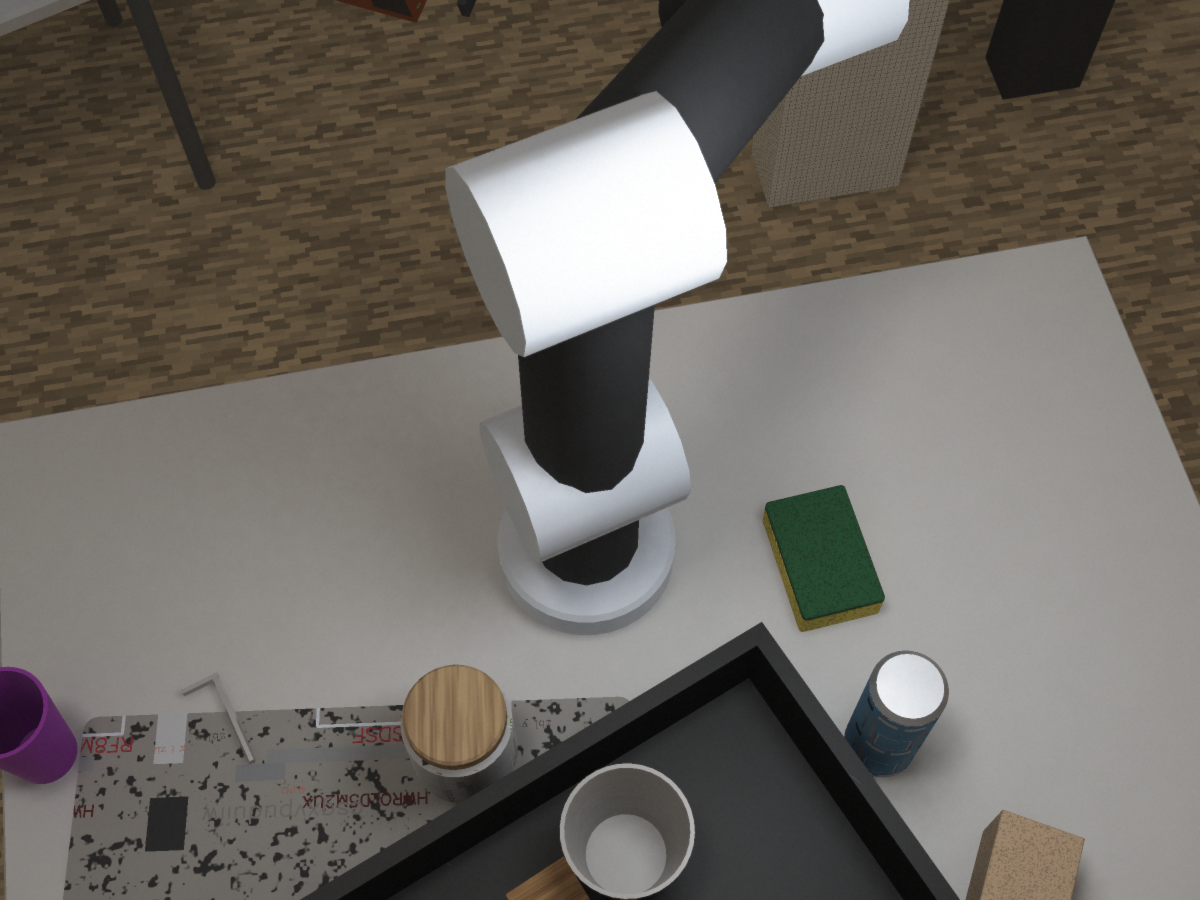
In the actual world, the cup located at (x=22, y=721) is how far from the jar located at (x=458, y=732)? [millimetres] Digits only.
341
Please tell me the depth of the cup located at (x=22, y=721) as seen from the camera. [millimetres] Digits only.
1128
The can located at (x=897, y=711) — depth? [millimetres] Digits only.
1013
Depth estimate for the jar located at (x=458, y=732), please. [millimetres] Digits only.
1045
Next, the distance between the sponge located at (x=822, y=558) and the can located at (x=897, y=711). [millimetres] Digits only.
188
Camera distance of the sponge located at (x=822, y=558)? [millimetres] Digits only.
1175
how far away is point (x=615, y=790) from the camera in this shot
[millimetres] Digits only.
1075
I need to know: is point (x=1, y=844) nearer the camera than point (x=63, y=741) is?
No
